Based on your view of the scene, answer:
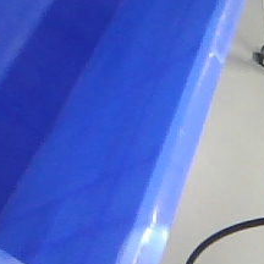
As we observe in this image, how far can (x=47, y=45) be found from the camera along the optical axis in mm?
438

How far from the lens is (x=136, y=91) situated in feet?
1.060

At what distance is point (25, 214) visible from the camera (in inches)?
13.37

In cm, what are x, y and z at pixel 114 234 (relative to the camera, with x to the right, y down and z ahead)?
(-0.7, 3.8, 23.0)

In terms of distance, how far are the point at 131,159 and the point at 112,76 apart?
0.122 metres

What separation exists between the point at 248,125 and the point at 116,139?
1275 millimetres

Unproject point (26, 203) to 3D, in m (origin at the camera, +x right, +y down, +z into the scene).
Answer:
(-0.061, 0.041, 0.349)

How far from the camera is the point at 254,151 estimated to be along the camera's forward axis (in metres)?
1.519

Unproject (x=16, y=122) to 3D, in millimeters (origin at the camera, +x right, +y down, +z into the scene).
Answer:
(-78, -6, 403)

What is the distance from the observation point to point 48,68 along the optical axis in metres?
0.432

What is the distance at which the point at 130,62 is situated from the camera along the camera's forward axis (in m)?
0.365

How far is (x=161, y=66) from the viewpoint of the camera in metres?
0.314

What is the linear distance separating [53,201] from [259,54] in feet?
4.566

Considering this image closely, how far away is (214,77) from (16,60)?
182 millimetres

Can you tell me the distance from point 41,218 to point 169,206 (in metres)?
0.103

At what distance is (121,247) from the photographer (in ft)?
0.713

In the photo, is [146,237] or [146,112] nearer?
[146,237]

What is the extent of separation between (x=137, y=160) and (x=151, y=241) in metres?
0.048

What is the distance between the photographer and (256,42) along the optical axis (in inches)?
65.16
